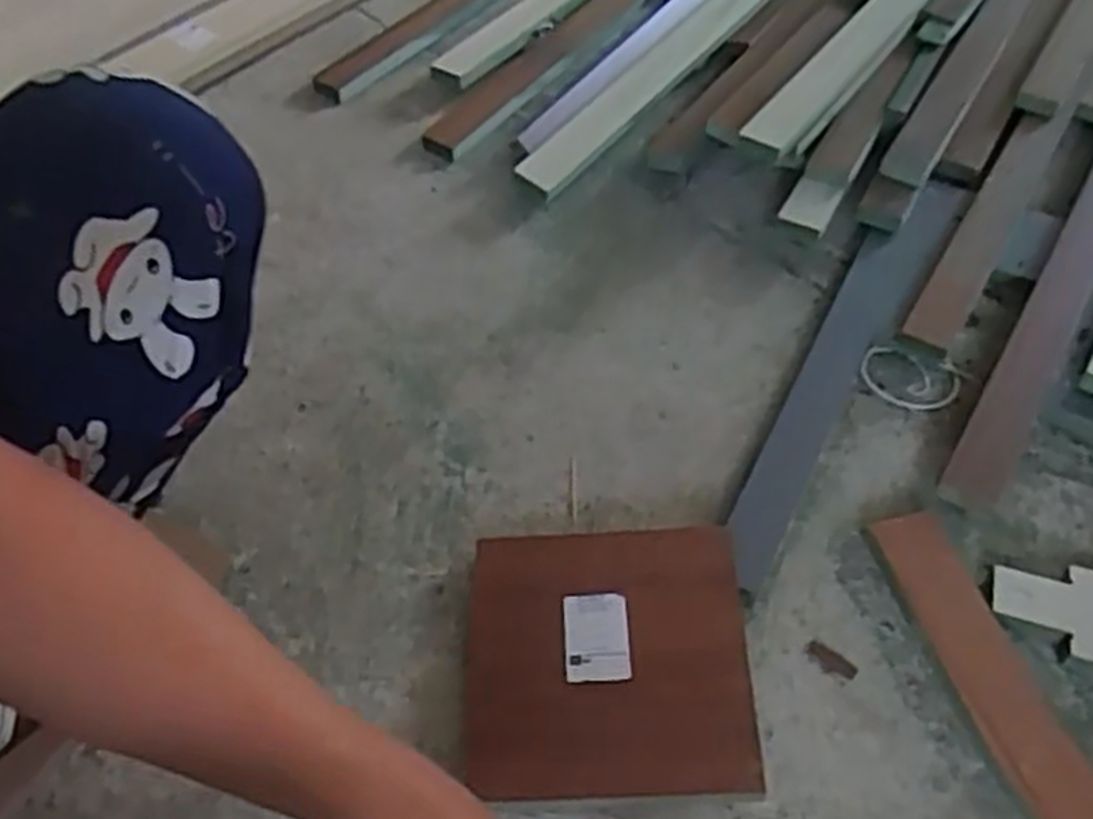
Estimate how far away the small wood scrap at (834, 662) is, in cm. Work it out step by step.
Opposite edges: (805, 646), (854, 677)
Real size ≈ 3.9 cm
Size in the image = √((854 - 805)² + (677 - 646)²) = 58 px
Focal length ≈ 1010 px
Depth = focal length · real size / size in the image = 1010 · 3.9 / 58 = 67.9 cm
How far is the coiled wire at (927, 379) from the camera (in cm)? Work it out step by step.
Opposite edges: (859, 365), (960, 391)
Real size ≈ 8.5 cm
Size in the image = √((960 - 859)² + (391 - 365)²) = 104 px
Depth = focal length · real size / size in the image = 1010 · 8.5 / 104 = 82.5 cm
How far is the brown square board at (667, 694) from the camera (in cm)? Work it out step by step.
Opposite edges: (464, 662), (748, 662)
Real size ≈ 18.4 cm
Size in the image = 748 - 464 = 284 px
Depth = focal length · real size / size in the image = 1010 · 18.4 / 284 = 65.4 cm
